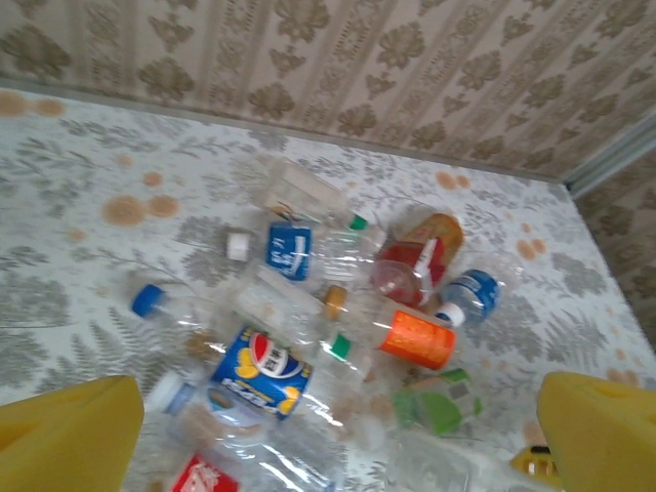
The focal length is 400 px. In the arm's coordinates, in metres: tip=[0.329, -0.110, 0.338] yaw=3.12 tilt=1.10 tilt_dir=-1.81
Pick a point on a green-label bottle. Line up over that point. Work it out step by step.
Green-label bottle: pixel (436, 404)
Going straight down, the gripper lands at: (201, 479)
Gap right in the picture: about 0.218 m
Gap up in the picture: about 0.071 m
Picture right, in the arm's axes = (cos(yaw), sin(yaw)) = (cos(3.12), sin(3.12)) = (-1.000, 0.022)
Picture up, in the arm's axes = (-sin(yaw), cos(yaw)) = (-0.022, -1.000)
Move = gap right * picture right + gap up * picture up = 0.218 * (-1.000, 0.022) + 0.071 * (-0.022, -1.000) = (-0.220, -0.066) m
Target = tip + move = (0.329, -0.110) + (-0.220, -0.066) = (0.109, -0.176) m
Length of the move = sqrt((-0.220)^2 + (-0.066)^2) = 0.230 m
Lined up already (within 0.02 m)? 0.230 >= 0.02, so no
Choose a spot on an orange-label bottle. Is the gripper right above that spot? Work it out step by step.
Orange-label bottle: pixel (416, 339)
Going straight down, the gripper lands at: (201, 479)
Gap right in the picture: about 0.203 m
Gap up in the picture: about 0.137 m
Picture right, in the arm's axes = (cos(yaw), sin(yaw)) = (cos(3.12), sin(3.12)) = (-1.000, 0.022)
Picture up, in the arm's axes = (-sin(yaw), cos(yaw)) = (-0.022, -1.000)
Move = gap right * picture right + gap up * picture up = 0.203 * (-1.000, 0.022) + 0.137 * (-0.022, -1.000) = (-0.206, -0.133) m
Target = tip + move = (0.329, -0.110) + (-0.206, -0.133) = (0.123, -0.243) m
Length of the move = sqrt((-0.206)^2 + (-0.133)^2) = 0.245 m
Lined up (within 0.02 m)? 0.245 >= 0.02, so no
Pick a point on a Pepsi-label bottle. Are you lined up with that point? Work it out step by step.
Pepsi-label bottle: pixel (260, 369)
Going straight down, the gripper lands at: (201, 479)
Gap right in the picture: about 0.035 m
Gap up in the picture: about 0.085 m
Picture right, in the arm's axes = (cos(yaw), sin(yaw)) = (cos(3.12), sin(3.12)) = (-1.000, 0.022)
Picture up, in the arm's axes = (-sin(yaw), cos(yaw)) = (-0.022, -1.000)
Move = gap right * picture right + gap up * picture up = 0.035 * (-1.000, 0.022) + 0.085 * (-0.022, -1.000) = (-0.037, -0.084) m
Target = tip + move = (0.329, -0.110) + (-0.037, -0.084) = (0.292, -0.194) m
Length of the move = sqrt((-0.037)^2 + (-0.084)^2) = 0.092 m
Lined up (within 0.02 m)? 0.092 >= 0.02, so no
